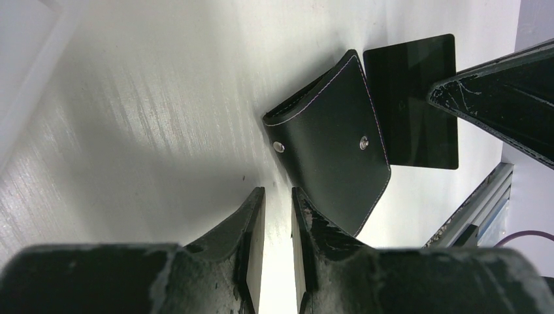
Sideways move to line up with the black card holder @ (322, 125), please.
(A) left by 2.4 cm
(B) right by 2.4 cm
(B) right by 2.4 cm
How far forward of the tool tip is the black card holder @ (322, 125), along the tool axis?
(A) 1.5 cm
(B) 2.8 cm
(B) 2.8 cm
